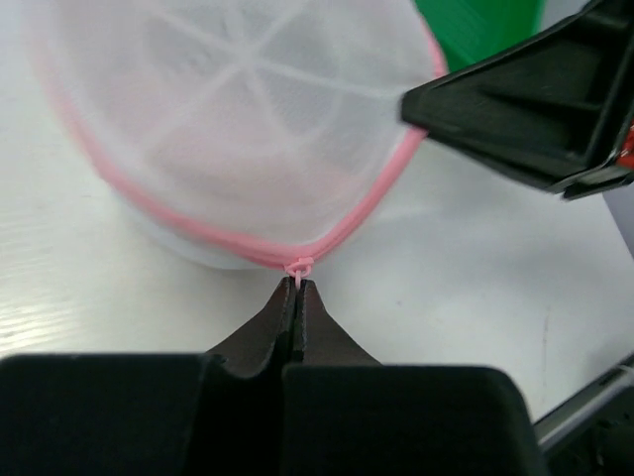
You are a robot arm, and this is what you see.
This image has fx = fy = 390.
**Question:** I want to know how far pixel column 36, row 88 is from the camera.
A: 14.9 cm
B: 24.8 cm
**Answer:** B

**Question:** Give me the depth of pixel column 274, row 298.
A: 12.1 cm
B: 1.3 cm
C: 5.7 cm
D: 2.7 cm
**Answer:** A

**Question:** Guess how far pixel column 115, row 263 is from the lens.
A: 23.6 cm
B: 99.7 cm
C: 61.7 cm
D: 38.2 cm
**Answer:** A

